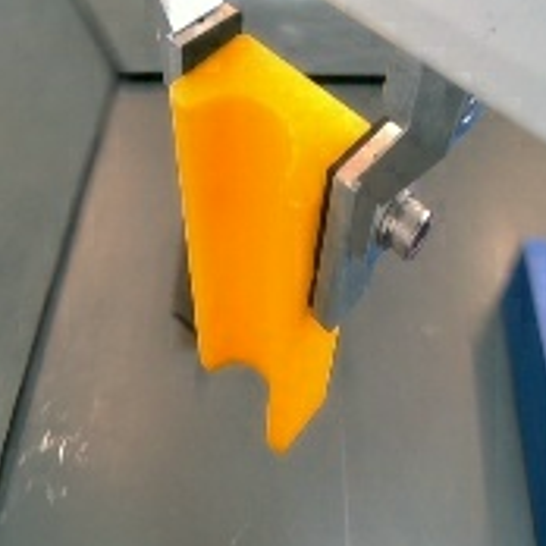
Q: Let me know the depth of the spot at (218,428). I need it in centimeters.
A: Maybe 36.1 centimeters.
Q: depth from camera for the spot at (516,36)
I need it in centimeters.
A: 6.8 centimeters.
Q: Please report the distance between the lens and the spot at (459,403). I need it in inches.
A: Its depth is about 14.8 inches.
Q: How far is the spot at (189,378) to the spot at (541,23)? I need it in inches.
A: 13.5 inches or so.
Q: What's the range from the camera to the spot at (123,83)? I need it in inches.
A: The spot at (123,83) sits about 23.3 inches away.
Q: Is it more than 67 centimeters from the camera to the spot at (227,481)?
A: no
